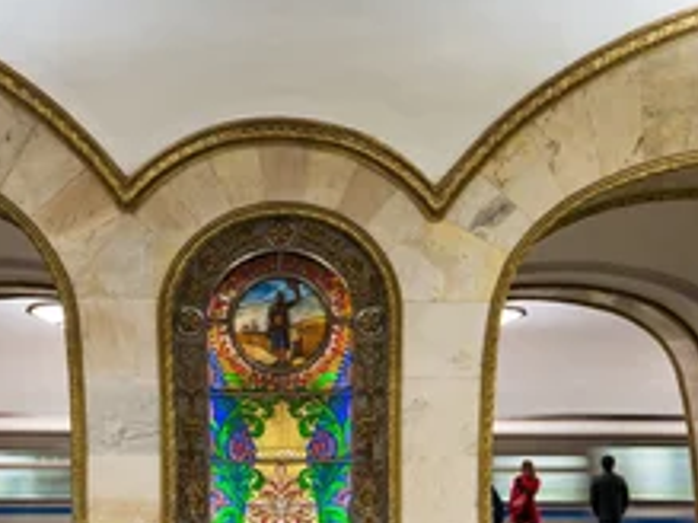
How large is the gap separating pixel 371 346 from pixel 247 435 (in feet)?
3.22

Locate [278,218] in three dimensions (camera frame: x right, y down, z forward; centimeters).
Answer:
(-45, -23, 509)

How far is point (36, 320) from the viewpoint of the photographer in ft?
34.3

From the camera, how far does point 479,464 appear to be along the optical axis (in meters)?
4.90

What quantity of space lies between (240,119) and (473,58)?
136 centimetres

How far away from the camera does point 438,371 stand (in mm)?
4986

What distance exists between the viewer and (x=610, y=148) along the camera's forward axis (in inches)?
200

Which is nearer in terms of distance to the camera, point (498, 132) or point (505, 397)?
point (498, 132)

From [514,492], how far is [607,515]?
1374 millimetres

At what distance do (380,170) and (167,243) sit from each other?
1379mm

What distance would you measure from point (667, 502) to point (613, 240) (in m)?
6.72

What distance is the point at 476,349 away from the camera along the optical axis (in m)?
5.03

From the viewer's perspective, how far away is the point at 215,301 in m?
5.12

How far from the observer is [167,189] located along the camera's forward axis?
197 inches

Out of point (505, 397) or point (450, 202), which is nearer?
point (450, 202)

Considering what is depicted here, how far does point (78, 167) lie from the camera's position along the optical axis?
4.89m

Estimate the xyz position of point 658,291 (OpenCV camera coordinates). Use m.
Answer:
(2.75, 0.34, 7.60)

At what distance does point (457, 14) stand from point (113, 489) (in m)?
3.30

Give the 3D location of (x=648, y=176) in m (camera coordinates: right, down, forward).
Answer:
(1.78, -0.46, 5.22)

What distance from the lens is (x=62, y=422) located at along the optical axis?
11.0 metres
